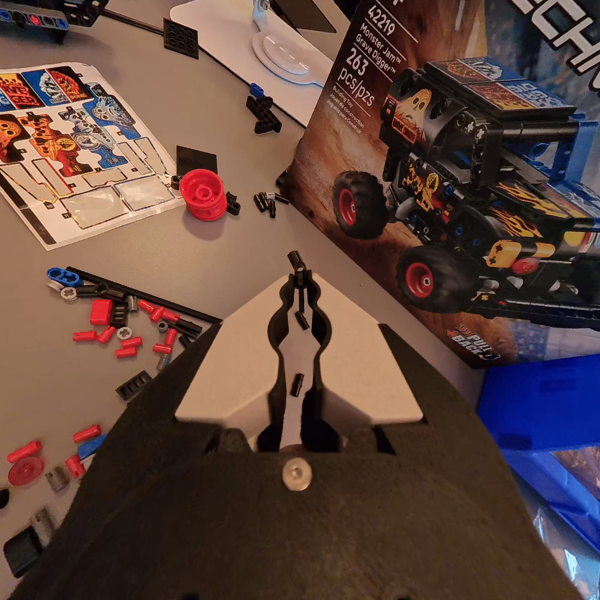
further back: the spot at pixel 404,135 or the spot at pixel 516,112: The spot at pixel 404,135
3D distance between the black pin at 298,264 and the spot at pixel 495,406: 22.1 cm
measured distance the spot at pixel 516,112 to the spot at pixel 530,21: 3.1 cm
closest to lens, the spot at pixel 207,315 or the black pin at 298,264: The black pin at 298,264
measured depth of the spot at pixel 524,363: 22.2 cm
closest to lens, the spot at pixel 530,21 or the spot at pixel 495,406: The spot at pixel 530,21
